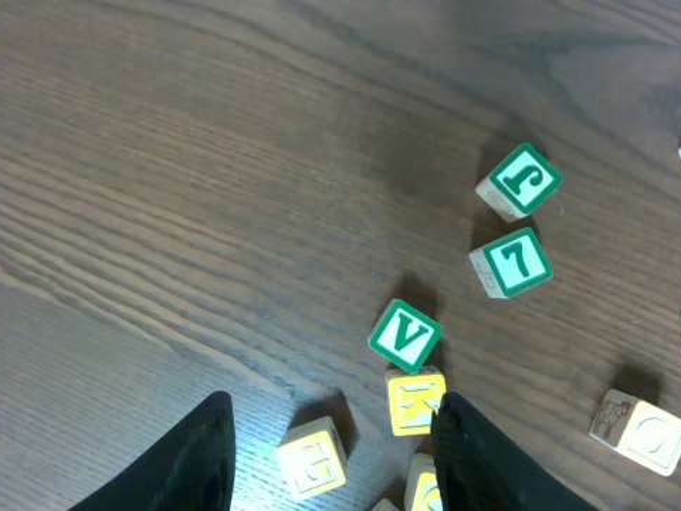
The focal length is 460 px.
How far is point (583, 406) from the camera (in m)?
0.268
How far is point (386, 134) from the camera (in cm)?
28.9
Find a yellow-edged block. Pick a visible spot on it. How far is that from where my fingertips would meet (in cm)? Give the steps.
Where the fingertips would meet: pixel (324, 419), depth: about 9.5 cm
Yellow-edged block: pixel (416, 391), depth: about 24.5 cm
Ahead = object depth - fingertip depth = 24.5 - 9.5 = 15.0 cm
Right of the fingertips: about 4.7 cm
Down from the fingertips: about 3.8 cm
Straight-line distance = sqrt(ahead^2 + right^2 + down^2) = sqrt(15.0^2 + 4.7^2 + 3.8^2) = 16.2 cm
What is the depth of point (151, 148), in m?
0.297
